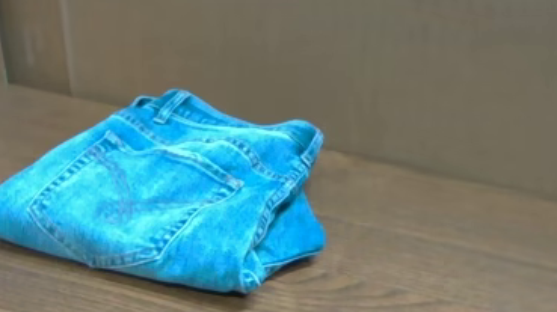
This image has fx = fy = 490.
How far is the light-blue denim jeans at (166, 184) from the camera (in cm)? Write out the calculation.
Physical size ≈ 23.4 cm
Endpoints: (39, 159), (313, 214)
Apparent size = √((313 - 39)² + (214 - 159)²) = 279 px
Distance = focal length × physical size / apparent size = 490 × 23.4 / 279 = 41.1 cm
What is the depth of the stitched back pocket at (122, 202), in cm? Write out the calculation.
Physical size ≈ 12.5 cm
Endpoints: (68, 250), (183, 151)
Apparent size = √((183 - 68)² + (250 - 151)²) = 152 px
Distance = focal length × physical size / apparent size = 490 × 12.5 / 152 = 40.3 cm
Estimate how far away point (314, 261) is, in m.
0.42
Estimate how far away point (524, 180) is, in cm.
59.3
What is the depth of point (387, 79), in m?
0.56
